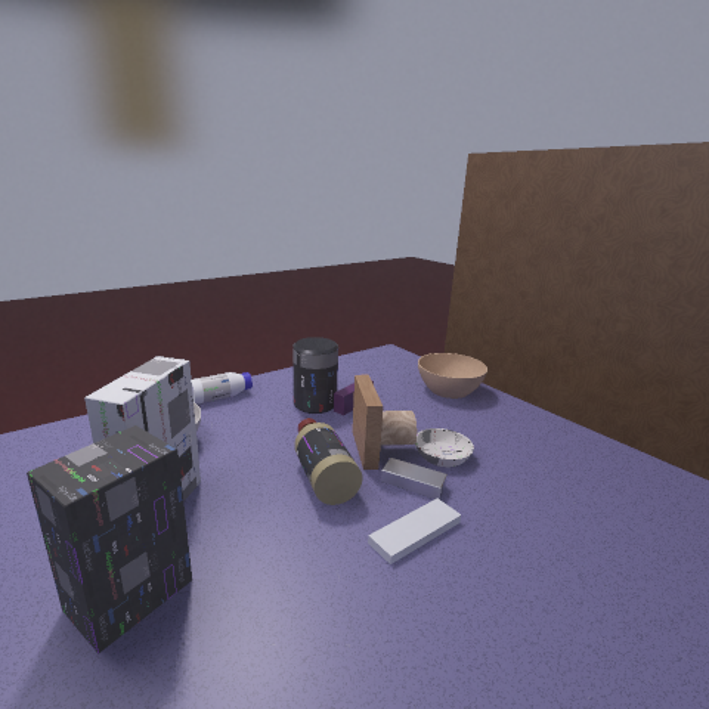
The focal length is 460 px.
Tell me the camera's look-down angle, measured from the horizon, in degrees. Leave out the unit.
21
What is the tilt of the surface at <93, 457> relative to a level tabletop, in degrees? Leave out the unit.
0
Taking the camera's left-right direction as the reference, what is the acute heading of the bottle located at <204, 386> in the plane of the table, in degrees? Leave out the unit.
34
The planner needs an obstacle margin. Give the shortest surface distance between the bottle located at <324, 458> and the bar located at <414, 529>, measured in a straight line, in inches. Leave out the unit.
2
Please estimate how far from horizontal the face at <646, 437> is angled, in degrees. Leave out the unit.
90
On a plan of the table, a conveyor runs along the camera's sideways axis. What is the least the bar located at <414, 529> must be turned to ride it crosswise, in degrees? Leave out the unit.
49
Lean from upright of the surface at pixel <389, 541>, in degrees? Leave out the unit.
89
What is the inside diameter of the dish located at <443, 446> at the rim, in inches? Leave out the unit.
3
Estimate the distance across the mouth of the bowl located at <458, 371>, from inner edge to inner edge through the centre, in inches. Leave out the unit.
5
